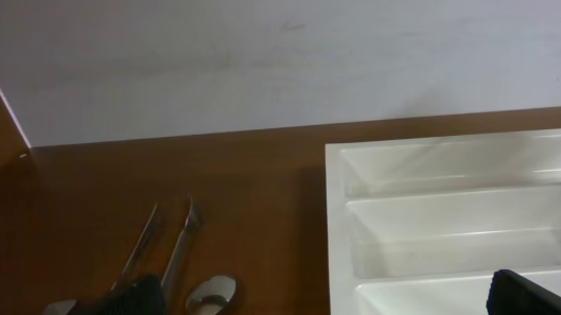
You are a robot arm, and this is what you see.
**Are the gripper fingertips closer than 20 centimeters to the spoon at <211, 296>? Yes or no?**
no

